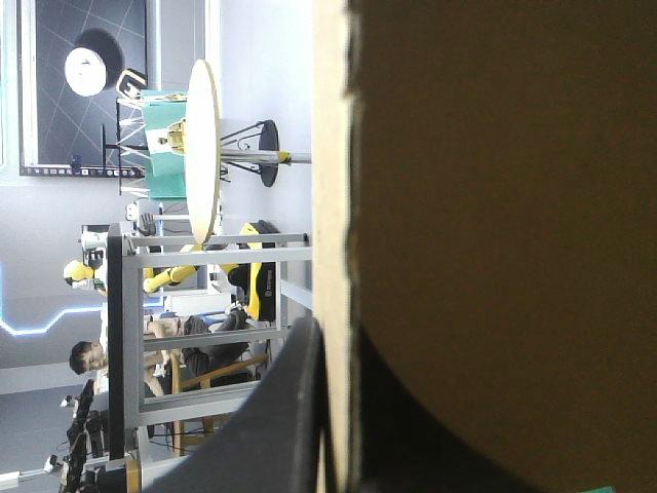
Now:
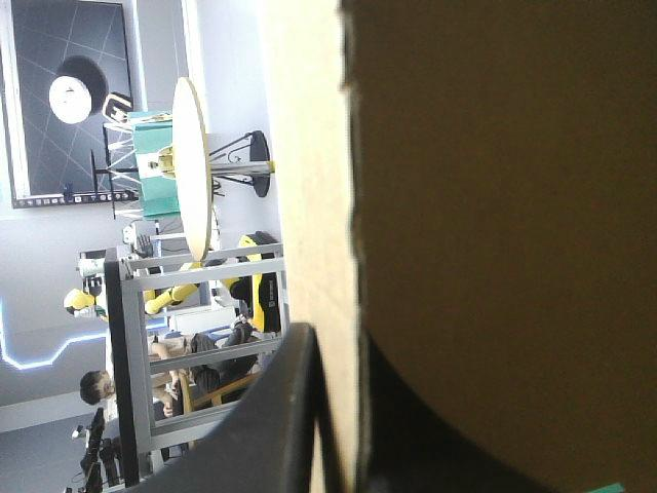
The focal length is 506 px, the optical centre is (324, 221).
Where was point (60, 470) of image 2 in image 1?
[45, 438]
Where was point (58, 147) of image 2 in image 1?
[69, 118]
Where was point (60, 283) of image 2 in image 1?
[60, 254]
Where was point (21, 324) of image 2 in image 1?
[18, 290]
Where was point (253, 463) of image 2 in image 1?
on the gripper
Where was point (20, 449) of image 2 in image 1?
[7, 414]
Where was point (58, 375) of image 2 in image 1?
[50, 344]
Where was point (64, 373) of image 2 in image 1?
[56, 342]
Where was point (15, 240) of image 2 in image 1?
[20, 207]
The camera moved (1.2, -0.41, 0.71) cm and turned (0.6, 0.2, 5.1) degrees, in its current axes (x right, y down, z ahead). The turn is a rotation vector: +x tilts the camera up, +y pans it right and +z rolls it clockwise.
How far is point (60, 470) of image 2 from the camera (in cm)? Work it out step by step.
In image 1: (45, 438)
Lens distortion: small
With the camera's turn undone = (45, 438) rotated by (-0.6, -0.2, -5.1) degrees = (62, 469)
Disparity in x = 62 - 60 = 2 px, too small to triangulate
Estimated depth ≈ 384.4 cm
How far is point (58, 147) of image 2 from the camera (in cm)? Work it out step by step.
In image 1: (69, 118)
Lens distortion: small
With the camera's turn undone = (69, 118) rotated by (-0.6, -0.2, -5.1) degrees = (59, 146)
Disparity in x = 59 - 58 = 1 px, too small to triangulate
Estimated depth ≈ 440.7 cm
